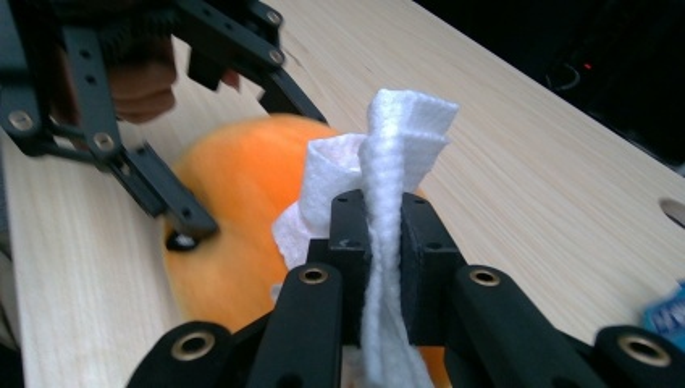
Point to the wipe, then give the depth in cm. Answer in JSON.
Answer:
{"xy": [391, 146], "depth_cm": 9.2}

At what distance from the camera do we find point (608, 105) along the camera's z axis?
142.3cm

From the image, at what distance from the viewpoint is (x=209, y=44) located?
160mm

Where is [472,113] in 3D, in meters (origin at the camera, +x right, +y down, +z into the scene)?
(0.151, -0.093, 0.405)

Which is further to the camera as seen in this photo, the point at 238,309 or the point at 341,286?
the point at 238,309

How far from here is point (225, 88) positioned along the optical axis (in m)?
0.337

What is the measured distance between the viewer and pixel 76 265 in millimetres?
192

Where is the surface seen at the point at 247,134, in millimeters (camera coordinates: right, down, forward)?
(-36, -23, 136)

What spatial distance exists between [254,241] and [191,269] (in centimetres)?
3.2

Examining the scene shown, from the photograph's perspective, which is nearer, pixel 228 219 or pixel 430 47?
pixel 228 219

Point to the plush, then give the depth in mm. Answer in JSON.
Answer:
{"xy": [235, 186], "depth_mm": 127}

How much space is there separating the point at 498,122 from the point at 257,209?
36.6 cm

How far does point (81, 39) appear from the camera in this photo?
130 mm

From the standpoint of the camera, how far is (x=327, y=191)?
103mm

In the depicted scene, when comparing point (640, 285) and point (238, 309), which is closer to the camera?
point (238, 309)

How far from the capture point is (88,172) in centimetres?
23.6

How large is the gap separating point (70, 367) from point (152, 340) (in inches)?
1.34

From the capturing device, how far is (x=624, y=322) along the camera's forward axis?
0.244 meters

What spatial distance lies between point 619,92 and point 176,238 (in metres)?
1.756
